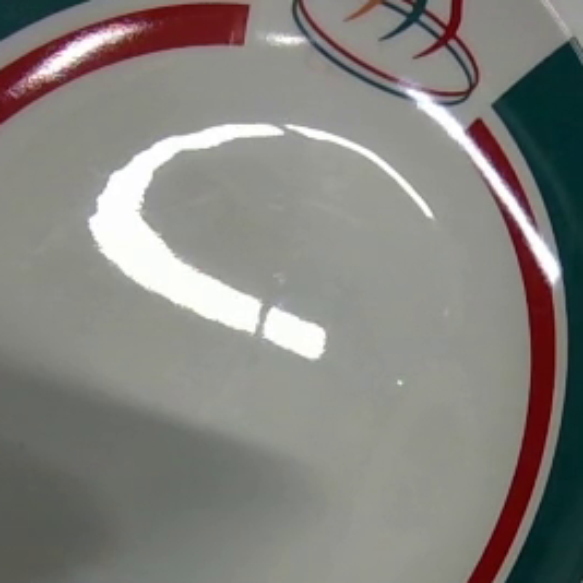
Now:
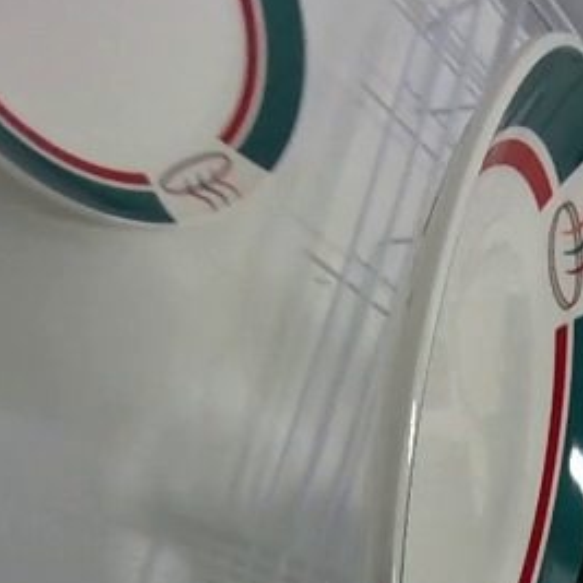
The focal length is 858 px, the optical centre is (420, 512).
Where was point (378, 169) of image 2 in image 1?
out of view
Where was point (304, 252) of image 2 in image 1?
out of view
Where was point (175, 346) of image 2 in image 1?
out of view
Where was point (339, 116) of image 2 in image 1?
out of view
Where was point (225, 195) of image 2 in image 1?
out of view
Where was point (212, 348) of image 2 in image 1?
out of view
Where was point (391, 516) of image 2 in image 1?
moved
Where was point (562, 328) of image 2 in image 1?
moved
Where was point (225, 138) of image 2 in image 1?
out of view
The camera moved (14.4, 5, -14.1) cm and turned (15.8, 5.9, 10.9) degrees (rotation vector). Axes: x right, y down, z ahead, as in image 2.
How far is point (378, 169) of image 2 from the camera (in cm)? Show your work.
In image 1: out of view, so can't triangulate
Estimated depth ≈ 48.7 cm
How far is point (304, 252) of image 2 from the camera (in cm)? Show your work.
In image 1: out of view, so can't triangulate
Estimated depth ≈ 44.9 cm
